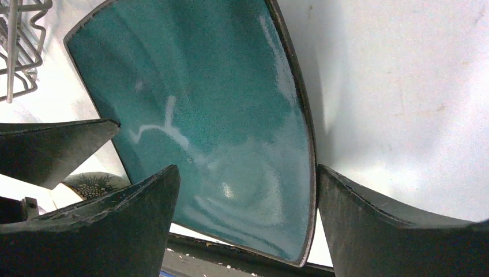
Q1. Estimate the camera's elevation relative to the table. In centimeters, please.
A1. about 12.2 centimetres

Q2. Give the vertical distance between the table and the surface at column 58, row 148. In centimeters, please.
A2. about 5.8 centimetres

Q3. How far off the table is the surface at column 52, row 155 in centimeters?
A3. about 6.3 centimetres

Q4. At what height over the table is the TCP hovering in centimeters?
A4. about 2.1 centimetres

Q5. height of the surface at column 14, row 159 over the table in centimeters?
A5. about 8.2 centimetres

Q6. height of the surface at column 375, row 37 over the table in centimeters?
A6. about 0.0 centimetres

